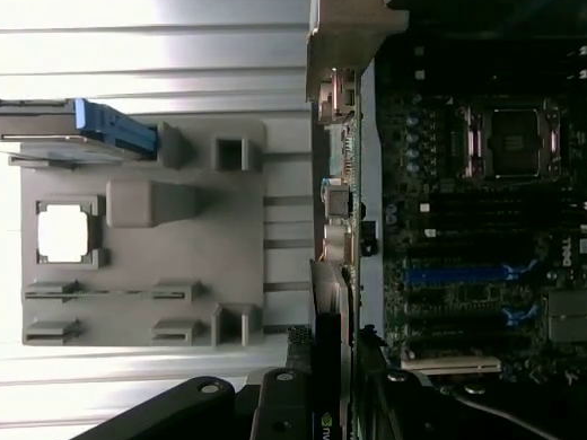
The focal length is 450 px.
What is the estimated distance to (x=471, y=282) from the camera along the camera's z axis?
396 millimetres

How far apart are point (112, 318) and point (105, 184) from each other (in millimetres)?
123

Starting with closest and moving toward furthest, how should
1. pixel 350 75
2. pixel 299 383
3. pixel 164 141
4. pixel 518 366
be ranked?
pixel 299 383 < pixel 350 75 < pixel 164 141 < pixel 518 366

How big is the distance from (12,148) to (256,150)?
18.8cm

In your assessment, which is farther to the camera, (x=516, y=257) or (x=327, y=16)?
(x=516, y=257)

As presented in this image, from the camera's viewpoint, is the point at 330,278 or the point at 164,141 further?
the point at 164,141

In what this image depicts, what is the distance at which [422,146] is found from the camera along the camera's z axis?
1.275ft

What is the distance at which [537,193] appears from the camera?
1.273ft

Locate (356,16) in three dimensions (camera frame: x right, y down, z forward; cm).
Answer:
(1.6, -5.2, 11.1)

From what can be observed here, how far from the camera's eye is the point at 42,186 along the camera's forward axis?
408 millimetres

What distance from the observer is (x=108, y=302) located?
414 mm

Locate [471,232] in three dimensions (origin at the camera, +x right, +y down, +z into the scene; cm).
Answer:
(15.9, 1.2, 39.0)

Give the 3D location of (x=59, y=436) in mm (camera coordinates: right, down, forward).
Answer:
(-219, 203, 428)

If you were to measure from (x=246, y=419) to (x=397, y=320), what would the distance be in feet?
1.053

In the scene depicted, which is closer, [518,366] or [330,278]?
[330,278]

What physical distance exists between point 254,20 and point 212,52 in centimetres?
4.8

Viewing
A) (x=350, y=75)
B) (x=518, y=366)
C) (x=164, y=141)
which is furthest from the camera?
(x=518, y=366)

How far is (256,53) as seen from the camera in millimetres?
407

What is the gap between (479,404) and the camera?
0.093 m

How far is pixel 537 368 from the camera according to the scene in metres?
0.401

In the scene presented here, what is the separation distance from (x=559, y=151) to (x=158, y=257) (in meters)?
0.375

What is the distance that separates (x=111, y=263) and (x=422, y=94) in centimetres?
32.0

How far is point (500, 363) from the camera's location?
386 millimetres
